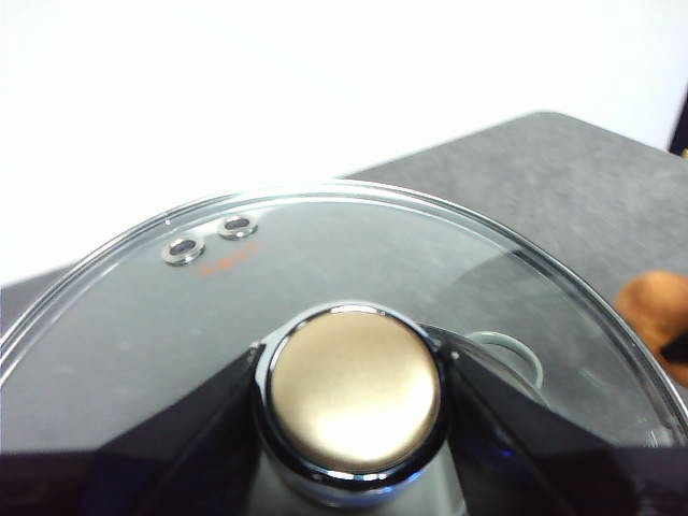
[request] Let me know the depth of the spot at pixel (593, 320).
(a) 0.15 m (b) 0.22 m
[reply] b
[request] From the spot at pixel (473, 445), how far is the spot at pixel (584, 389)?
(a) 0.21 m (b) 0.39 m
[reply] b
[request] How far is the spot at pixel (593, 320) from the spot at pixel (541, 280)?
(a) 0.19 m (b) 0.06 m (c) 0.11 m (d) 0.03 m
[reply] d
